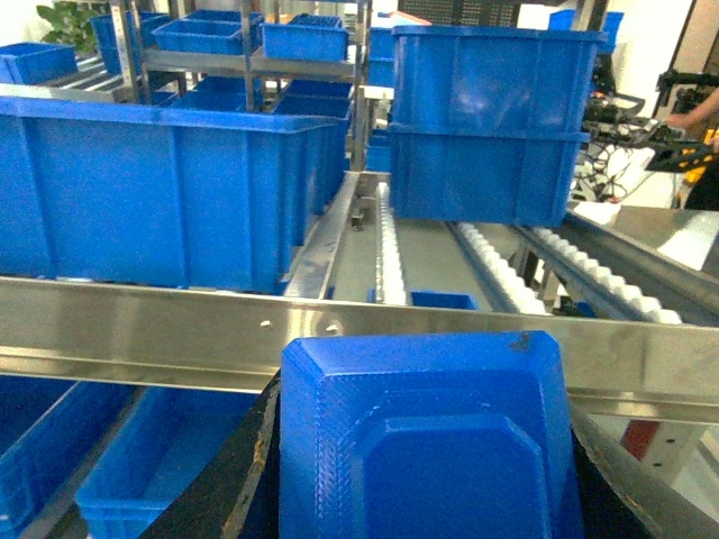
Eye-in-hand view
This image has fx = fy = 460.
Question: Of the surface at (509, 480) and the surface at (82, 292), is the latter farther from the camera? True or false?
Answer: true

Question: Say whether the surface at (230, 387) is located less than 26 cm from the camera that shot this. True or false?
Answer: false

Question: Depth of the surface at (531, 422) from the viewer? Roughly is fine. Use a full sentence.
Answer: The surface at (531, 422) appears at a camera distance of 7 cm.

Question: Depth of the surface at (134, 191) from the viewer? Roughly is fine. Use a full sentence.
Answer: From where the picture was taken, the surface at (134, 191) is about 43 cm away.

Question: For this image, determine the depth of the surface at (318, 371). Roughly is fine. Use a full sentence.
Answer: The depth of the surface at (318, 371) is 7 cm.

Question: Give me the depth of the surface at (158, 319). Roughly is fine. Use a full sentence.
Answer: The distance between the camera and the surface at (158, 319) comes out to 41 cm.

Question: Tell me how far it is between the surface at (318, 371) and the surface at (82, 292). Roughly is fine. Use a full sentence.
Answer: A string stretched from the surface at (318, 371) to the surface at (82, 292) would measure 41 cm.

